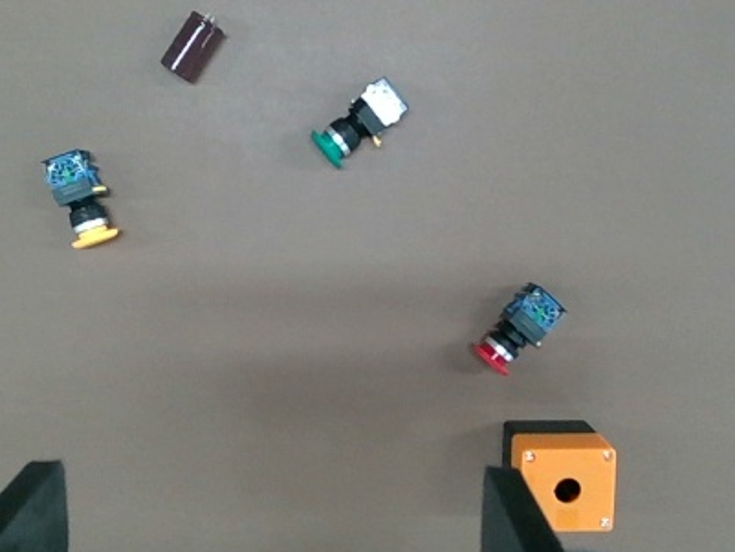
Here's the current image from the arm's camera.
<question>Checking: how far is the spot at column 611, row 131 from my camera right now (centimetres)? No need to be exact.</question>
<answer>61</answer>
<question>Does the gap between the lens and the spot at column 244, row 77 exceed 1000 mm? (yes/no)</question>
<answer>no</answer>
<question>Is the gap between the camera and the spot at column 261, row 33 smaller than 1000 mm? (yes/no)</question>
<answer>yes</answer>
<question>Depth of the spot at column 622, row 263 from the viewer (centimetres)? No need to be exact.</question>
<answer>63</answer>
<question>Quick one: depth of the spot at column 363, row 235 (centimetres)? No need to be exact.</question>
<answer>62</answer>
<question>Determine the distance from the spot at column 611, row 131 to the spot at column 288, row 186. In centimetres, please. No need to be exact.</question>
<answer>28</answer>
